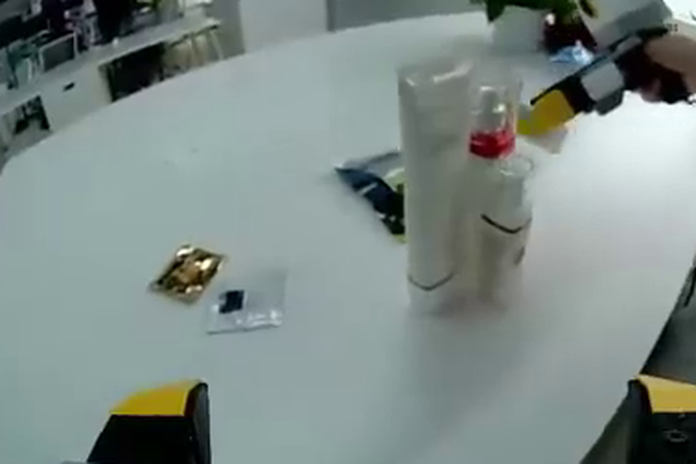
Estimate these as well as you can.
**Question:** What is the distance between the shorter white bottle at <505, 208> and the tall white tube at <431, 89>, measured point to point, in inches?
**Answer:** Approx. 3.6 inches.

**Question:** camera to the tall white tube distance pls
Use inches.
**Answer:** Approx. 7.5 inches.

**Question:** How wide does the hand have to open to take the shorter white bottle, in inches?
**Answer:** Approx. 1.3 inches.

